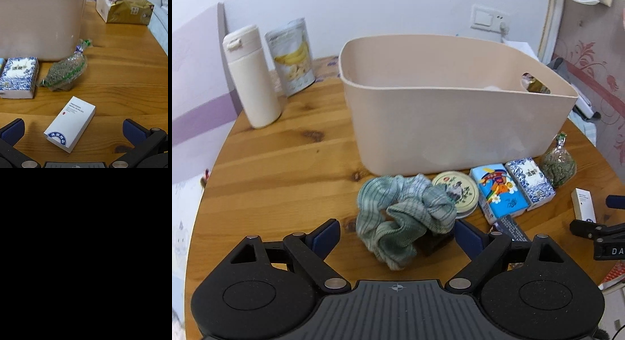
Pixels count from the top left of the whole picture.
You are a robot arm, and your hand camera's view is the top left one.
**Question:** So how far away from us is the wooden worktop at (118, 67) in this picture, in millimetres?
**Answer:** 248 millimetres

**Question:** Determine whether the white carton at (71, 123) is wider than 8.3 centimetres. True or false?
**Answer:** false

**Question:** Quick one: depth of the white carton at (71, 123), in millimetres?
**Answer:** 161 millimetres

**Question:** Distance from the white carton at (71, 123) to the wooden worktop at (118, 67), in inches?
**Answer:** 5.3 inches

